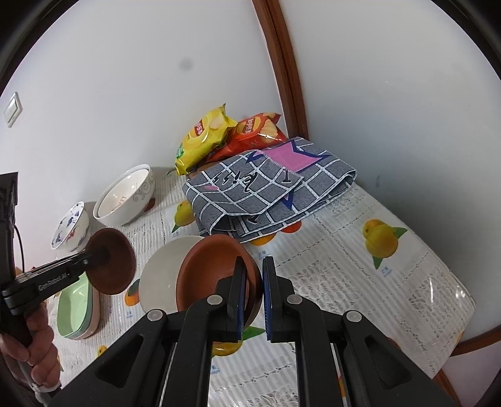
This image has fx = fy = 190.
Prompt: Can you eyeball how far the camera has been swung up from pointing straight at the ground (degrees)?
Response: 47°.

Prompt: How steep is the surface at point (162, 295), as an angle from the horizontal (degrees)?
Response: 62°.

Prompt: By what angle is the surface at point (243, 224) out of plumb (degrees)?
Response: 83°.

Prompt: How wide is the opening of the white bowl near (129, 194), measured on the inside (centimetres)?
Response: 19.1 cm.

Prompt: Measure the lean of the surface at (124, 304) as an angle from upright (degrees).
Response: 90°.

